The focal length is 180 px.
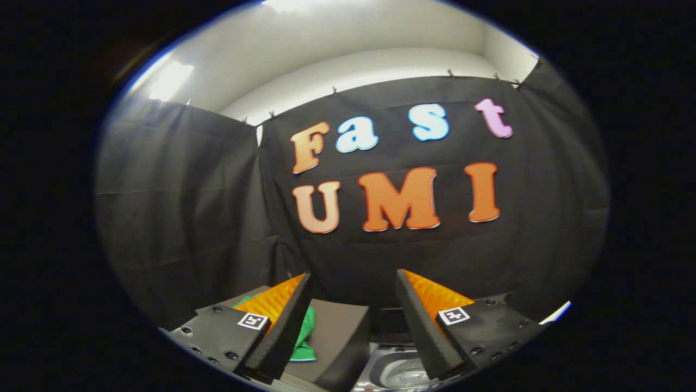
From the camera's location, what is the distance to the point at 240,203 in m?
1.046

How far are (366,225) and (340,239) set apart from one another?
19.8 cm

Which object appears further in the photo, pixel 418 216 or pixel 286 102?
pixel 286 102

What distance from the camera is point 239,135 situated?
1111mm

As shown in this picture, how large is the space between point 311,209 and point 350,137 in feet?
1.819

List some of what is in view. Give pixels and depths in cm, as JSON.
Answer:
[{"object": "crumpled green garment", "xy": [305, 330], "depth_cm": 31.1}]

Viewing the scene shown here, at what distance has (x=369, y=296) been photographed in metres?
0.949

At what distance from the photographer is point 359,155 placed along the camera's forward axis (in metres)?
0.967

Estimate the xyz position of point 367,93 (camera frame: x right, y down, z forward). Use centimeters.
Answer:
(9.8, -85.4, 99.0)

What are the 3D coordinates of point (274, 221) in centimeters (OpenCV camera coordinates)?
(-57.4, 15.6, 122.1)

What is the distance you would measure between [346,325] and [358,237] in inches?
24.52

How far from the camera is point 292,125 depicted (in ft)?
3.952

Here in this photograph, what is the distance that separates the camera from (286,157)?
1.190 meters

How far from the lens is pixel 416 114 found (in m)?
0.851

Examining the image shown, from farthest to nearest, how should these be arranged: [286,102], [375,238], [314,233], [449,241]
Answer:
1. [286,102]
2. [314,233]
3. [375,238]
4. [449,241]

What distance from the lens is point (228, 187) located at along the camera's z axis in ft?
3.215

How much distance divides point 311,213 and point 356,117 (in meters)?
0.747

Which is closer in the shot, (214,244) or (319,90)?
(214,244)
